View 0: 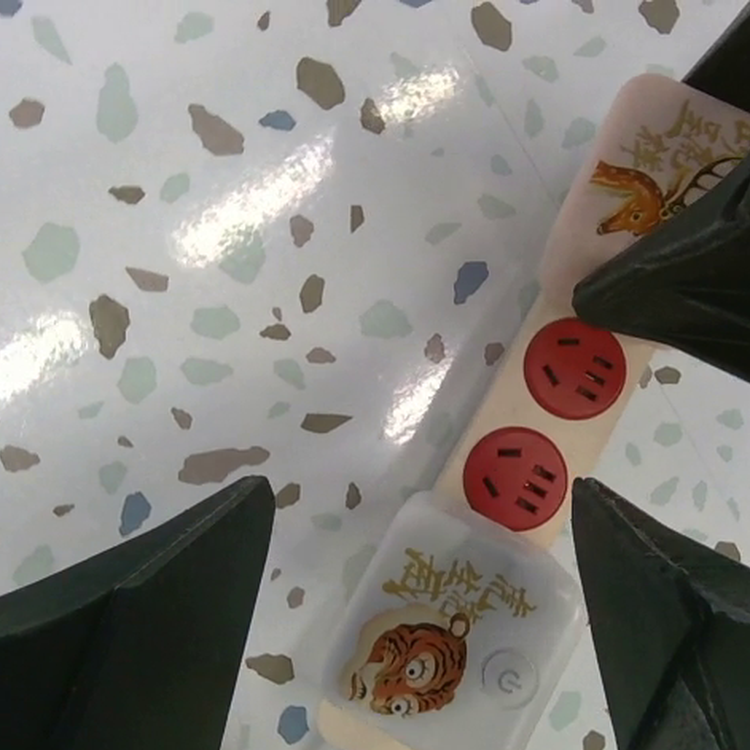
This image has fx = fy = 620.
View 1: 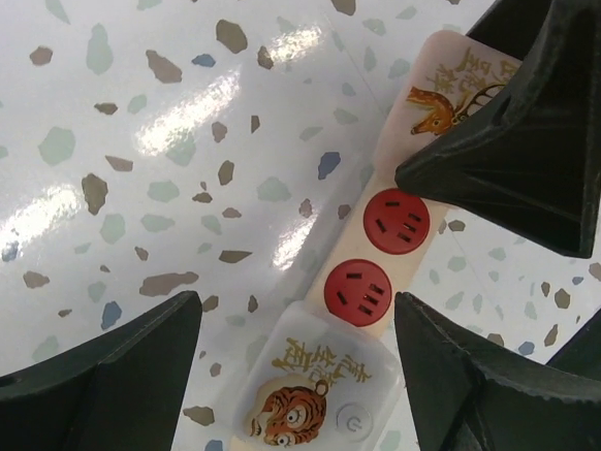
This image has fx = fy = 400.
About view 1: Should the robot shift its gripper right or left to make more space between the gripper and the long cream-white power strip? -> left
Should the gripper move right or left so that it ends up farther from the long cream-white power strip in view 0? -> left
